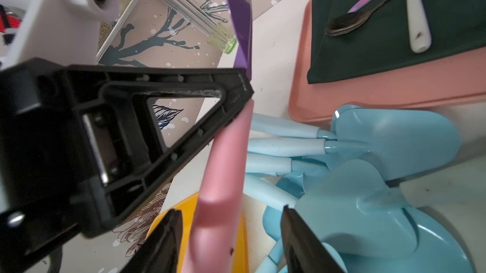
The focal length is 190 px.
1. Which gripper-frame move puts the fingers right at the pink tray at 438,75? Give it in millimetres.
right 194, then up 33, then forward 112
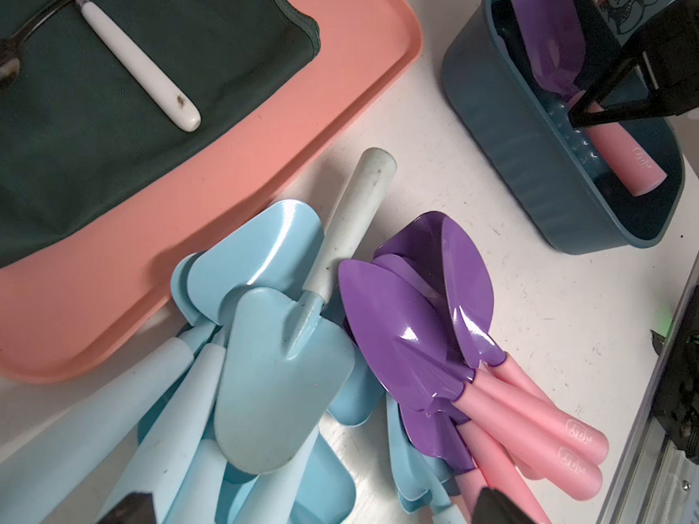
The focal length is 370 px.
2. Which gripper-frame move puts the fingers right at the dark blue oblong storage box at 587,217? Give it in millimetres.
right 219, then up 10, then forward 227
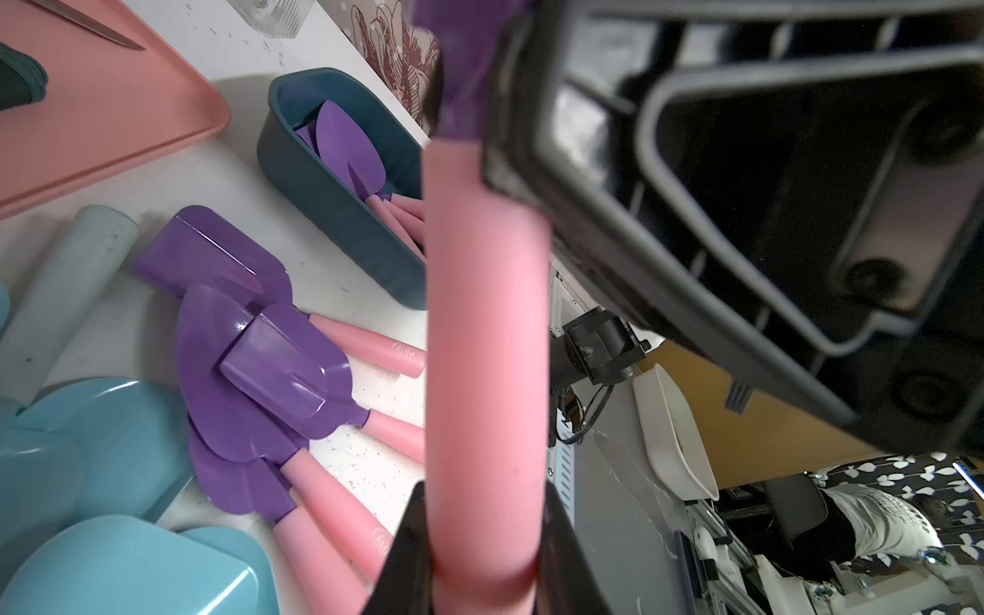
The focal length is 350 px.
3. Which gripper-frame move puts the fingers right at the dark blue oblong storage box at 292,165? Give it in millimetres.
left 160, then up 52, then forward 241
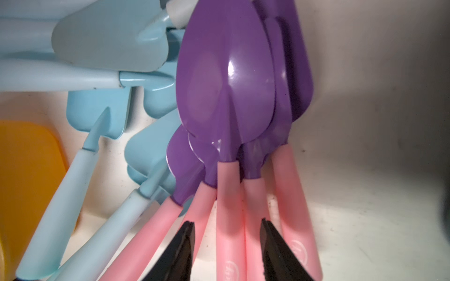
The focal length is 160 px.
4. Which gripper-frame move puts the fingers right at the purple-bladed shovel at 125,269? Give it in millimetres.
left 73, then down 43, then back 1
